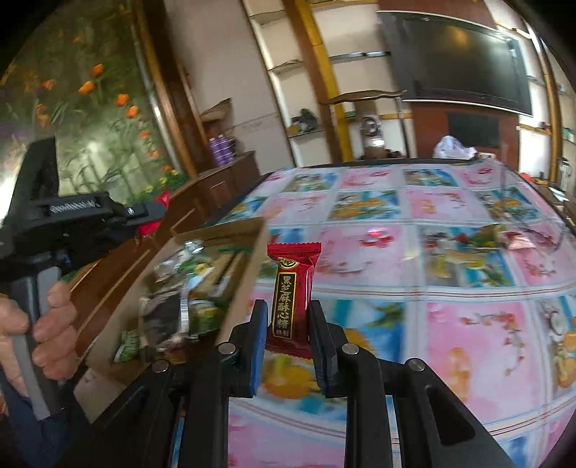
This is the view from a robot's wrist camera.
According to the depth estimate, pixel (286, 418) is 13.6 centimetres from the camera.
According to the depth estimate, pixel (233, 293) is 25.6 centimetres from the camera.
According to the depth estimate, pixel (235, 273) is 28.3 centimetres from the camera.
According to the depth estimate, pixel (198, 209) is 135.6 centimetres from the camera.
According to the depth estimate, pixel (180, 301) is 20.0 centimetres from the camera.
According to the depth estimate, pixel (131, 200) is 97.0 centimetres from the camera.
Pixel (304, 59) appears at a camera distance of 107.0 centimetres.
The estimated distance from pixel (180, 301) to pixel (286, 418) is 14.7 centimetres.
